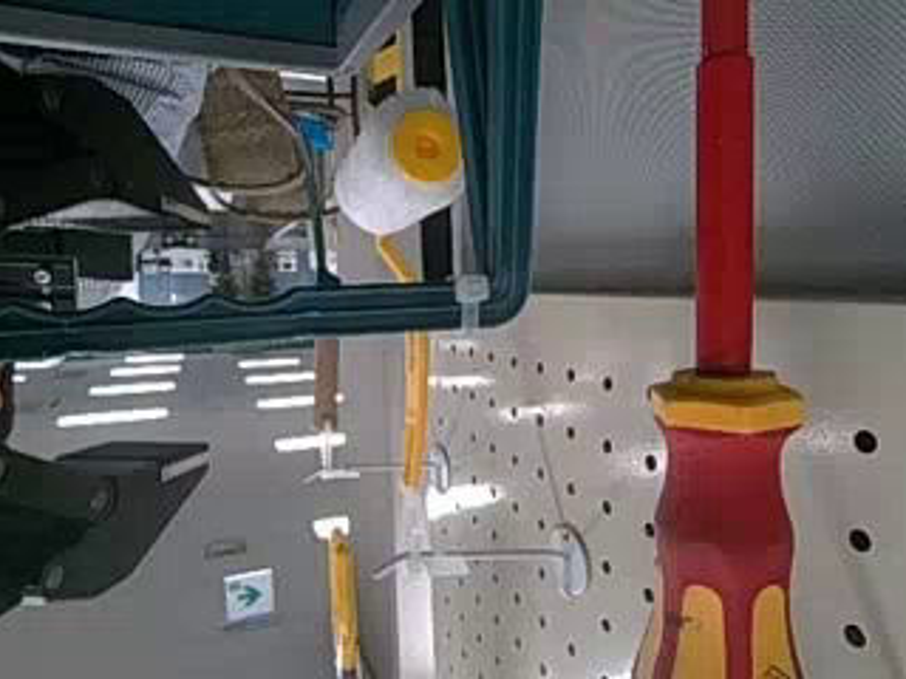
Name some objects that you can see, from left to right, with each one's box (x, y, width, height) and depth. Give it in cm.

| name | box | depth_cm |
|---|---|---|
| green exit sign | [224, 569, 51, 59] | 297.4 |
| yellow handled tool | [328, 529, 32, 150] | 42.7 |
| white paint roller | [334, 88, 130, 147] | 21.5 |
| metal pegboard hook | [371, 523, 221, 77] | 31.0 |
| yellow handled tool | [377, 238, 53, 254] | 26.3 |
| red yellow screwdriver | [648, 0, 156, 679] | 10.3 |

